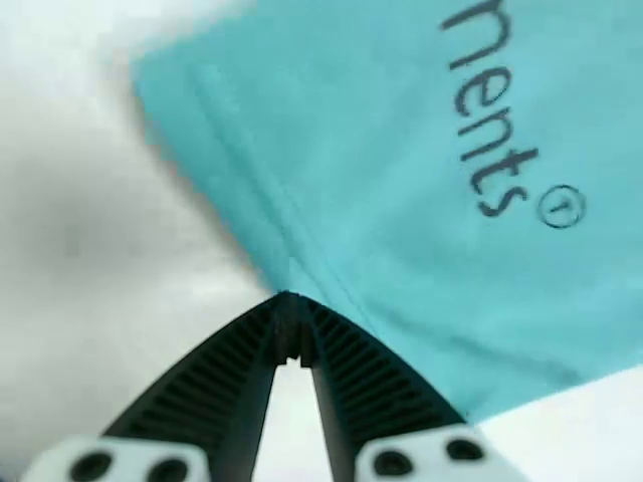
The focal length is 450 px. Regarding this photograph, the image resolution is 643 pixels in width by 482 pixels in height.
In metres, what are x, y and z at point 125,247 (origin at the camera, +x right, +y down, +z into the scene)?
(-0.057, 0.002, 0.131)

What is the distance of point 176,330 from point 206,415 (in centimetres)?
7.1

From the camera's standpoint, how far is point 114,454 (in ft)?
0.239

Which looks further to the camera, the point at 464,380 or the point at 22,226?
the point at 464,380

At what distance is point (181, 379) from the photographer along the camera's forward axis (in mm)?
94

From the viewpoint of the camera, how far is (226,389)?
0.092 meters

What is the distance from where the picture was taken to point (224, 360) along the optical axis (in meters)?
0.101

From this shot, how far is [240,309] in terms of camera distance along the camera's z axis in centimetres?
14.9

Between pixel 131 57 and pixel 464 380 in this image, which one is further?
pixel 464 380

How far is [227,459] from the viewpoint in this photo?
7.8cm

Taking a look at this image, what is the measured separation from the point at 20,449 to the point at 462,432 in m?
0.184

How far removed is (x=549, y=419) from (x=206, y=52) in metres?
0.192

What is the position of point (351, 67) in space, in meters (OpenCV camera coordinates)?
(0.008, -0.045, 0.118)

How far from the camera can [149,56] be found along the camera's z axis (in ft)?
0.352

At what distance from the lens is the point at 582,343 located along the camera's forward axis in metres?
0.172

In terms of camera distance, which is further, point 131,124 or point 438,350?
point 438,350

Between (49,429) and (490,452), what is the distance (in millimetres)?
170
